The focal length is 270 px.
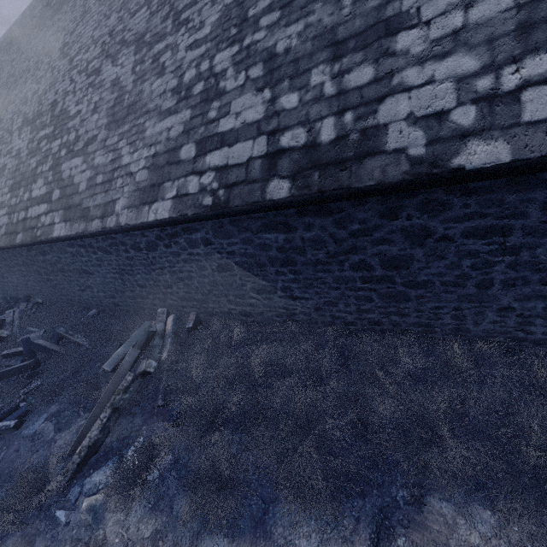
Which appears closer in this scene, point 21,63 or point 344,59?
point 344,59

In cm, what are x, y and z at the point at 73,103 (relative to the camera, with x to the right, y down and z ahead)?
(-516, -437, 705)

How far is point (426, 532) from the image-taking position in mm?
2730

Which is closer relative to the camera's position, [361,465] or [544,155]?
[544,155]

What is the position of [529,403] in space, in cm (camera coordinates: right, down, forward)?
(288, 147, 308)

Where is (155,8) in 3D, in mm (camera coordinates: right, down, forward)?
(-2531, -5674, 5848)

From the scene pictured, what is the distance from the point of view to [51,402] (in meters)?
6.05

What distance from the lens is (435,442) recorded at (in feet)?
10.3

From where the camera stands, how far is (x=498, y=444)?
9.34 feet

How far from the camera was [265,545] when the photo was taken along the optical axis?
10.1 feet

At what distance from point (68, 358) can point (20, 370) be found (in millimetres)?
1438

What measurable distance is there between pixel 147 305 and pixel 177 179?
4.00 meters

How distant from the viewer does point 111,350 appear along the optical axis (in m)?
6.75

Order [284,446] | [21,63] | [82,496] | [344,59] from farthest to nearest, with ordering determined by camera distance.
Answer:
[21,63], [82,496], [284,446], [344,59]

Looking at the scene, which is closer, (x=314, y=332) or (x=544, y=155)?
(x=544, y=155)

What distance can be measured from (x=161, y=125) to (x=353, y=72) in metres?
3.43

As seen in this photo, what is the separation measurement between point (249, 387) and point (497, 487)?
10.7 ft

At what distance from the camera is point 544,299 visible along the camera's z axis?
309 cm

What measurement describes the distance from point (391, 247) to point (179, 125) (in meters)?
3.94

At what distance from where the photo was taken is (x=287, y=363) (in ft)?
15.0

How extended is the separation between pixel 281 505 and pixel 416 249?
3.45 meters

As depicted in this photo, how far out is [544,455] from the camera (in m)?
2.58

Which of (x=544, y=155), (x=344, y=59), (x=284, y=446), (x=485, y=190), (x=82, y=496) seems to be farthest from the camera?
(x=82, y=496)
